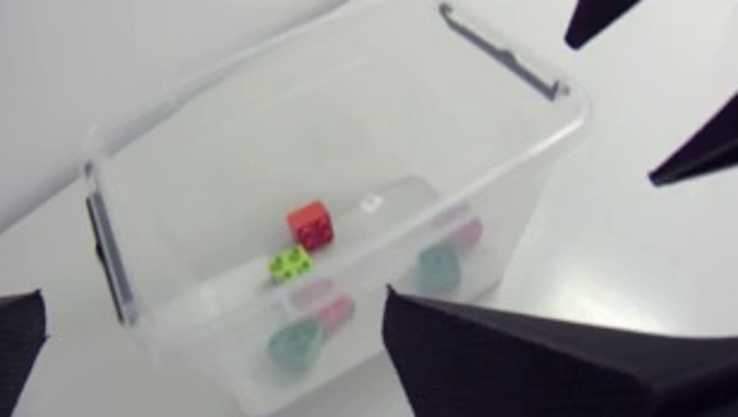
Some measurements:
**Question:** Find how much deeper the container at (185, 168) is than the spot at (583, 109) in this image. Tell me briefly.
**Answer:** My estimate is 0.062 metres.

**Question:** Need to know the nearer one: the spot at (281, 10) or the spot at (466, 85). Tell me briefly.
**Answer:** Going with the spot at (466, 85).

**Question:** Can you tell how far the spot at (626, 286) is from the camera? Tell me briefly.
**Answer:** 0.418 metres, roughly.

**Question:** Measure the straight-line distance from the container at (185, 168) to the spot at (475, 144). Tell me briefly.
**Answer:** Roughly 0.228 metres.

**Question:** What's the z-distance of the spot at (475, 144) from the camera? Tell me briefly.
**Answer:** Looks like 0.435 metres.

